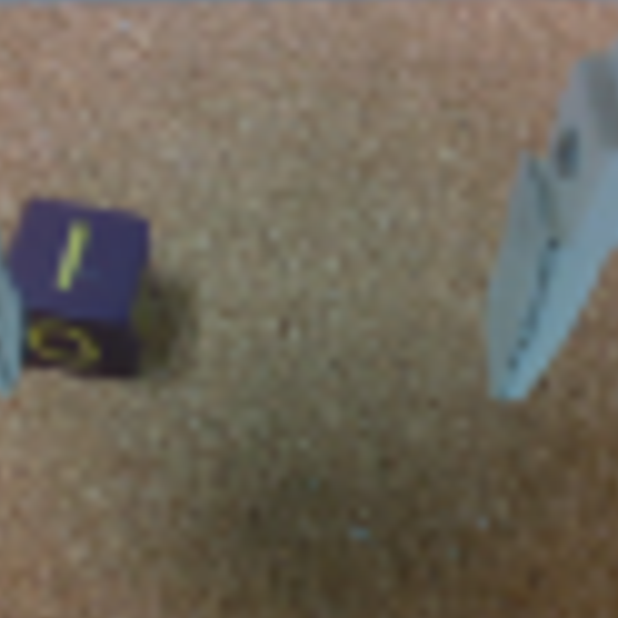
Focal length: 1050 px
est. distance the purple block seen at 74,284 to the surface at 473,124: 155 millimetres
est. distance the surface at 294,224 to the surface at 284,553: 106 millimetres
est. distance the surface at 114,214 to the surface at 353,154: 95 millimetres
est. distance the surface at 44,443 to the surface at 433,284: 126 millimetres
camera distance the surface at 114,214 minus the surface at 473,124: -72 millimetres
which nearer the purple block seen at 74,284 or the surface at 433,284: the purple block seen at 74,284
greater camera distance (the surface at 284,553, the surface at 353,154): the surface at 353,154
